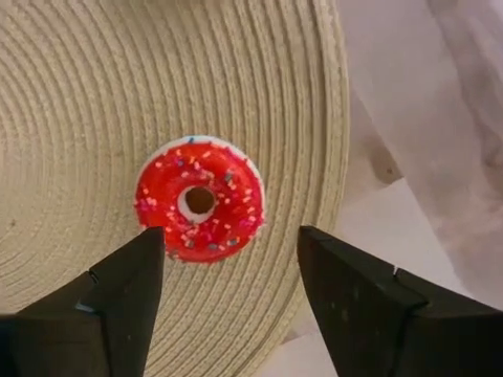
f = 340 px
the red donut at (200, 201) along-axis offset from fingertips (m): 0.023
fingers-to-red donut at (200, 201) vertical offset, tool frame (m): up: 0.005
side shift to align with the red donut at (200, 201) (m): left: 0.012
